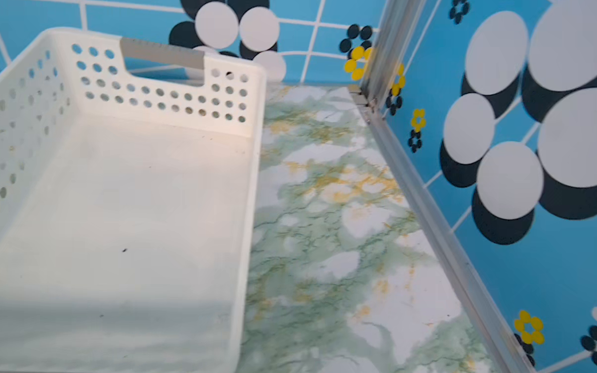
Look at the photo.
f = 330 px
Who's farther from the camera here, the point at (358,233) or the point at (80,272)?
The point at (358,233) lies farther out.
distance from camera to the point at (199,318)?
That's 25.1 centimetres.
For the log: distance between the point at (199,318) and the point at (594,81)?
About 36.9 centimetres, straight-line.
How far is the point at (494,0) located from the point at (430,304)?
30.8 centimetres or so.
